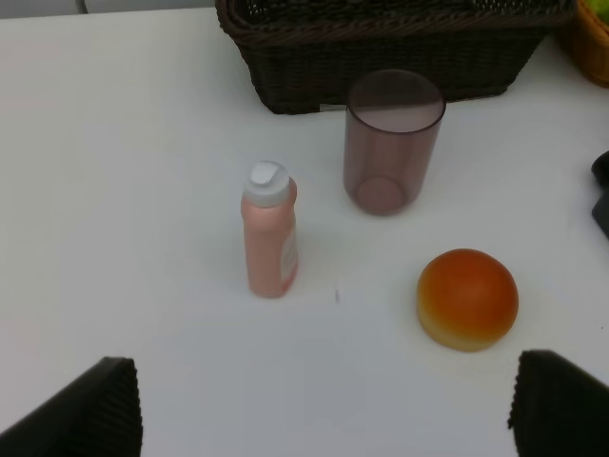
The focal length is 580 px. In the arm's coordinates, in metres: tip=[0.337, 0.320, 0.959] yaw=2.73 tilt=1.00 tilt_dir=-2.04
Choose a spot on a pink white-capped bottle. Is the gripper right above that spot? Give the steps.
Pink white-capped bottle: pixel (270, 233)
Spot straight below the gripper: below the picture
Offset right in the picture ≈ -0.011 m
Offset up in the picture ≈ 0.153 m
Picture right, in the arm's axes = (cos(yaw), sin(yaw)) = (cos(2.73), sin(2.73)) = (-0.916, 0.400)
Picture up, in the arm's axes = (-sin(yaw), cos(yaw)) = (-0.400, -0.916)
Move = offset right × picture right + offset up × picture up = -0.011 × (-0.916, 0.400) + 0.153 × (-0.400, -0.916) = (-0.051, -0.145) m
Goal = tip + move = (0.337, 0.320) + (-0.051, -0.145) = (0.286, 0.175) m
Length of the move = √((-0.051)² + (-0.145)²) = 0.154 m
Lined up (within 0.02 m)? 0.154 ≥ 0.02, so no
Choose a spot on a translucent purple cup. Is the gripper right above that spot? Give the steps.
Translucent purple cup: pixel (394, 143)
Spot straight below the gripper: below the picture
Offset right in the picture ≈ 0.069 m
Offset up in the picture ≈ 0.221 m
Picture right, in the arm's axes = (cos(yaw), sin(yaw)) = (cos(2.73), sin(2.73)) = (-0.916, 0.400)
Picture up, in the arm's axes = (-sin(yaw), cos(yaw)) = (-0.400, -0.916)
Move = offset right × picture right + offset up × picture up = 0.069 × (-0.916, 0.400) + 0.221 × (-0.400, -0.916) = (-0.152, -0.175) m
Goal = tip + move = (0.337, 0.320) + (-0.152, -0.175) = (0.185, 0.145) m
Length of the move = √((-0.152)² + (-0.175)²) = 0.232 m
Lined up (within 0.02 m)? 0.232 ≥ 0.02, so no
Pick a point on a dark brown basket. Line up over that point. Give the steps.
Dark brown basket: pixel (380, 57)
Spot straight below the gripper: below the picture
Offset right in the picture ≈ 0.075 m
Offset up in the picture ≈ 0.347 m
Picture right, in the arm's axes = (cos(yaw), sin(yaw)) = (cos(2.73), sin(2.73)) = (-0.916, 0.400)
Picture up, in the arm's axes = (-sin(yaw), cos(yaw)) = (-0.400, -0.916)
Move = offset right × picture right + offset up × picture up = 0.075 × (-0.916, 0.400) + 0.347 × (-0.400, -0.916) = (-0.208, -0.288) m
Goal = tip + move = (0.337, 0.320) + (-0.208, -0.288) = (0.129, 0.032) m
Length of the move = √((-0.208)² + (-0.288)²) = 0.355 m
Lined up already (within 0.02 m)? 0.355 ≥ 0.02, so no
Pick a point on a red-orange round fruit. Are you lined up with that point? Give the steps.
Red-orange round fruit: pixel (467, 298)
Spot straight below the gripper: below the picture
Offset right in the picture ≈ 0.117 m
Offset up in the picture ≈ 0.127 m
Picture right, in the arm's axes = (cos(yaw), sin(yaw)) = (cos(2.73), sin(2.73)) = (-0.916, 0.400)
Picture up, in the arm's axes = (-sin(yaw), cos(yaw)) = (-0.400, -0.916)
Move = offset right × picture right + offset up × picture up = 0.117 × (-0.916, 0.400) + 0.127 × (-0.400, -0.916) = (-0.158, -0.070) m
Goal = tip + move = (0.337, 0.320) + (-0.158, -0.070) = (0.179, 0.250) m
Length of the move = √((-0.158)² + (-0.070)²) = 0.173 m
Lined up (within 0.02 m)? 0.173 ≥ 0.02, so no
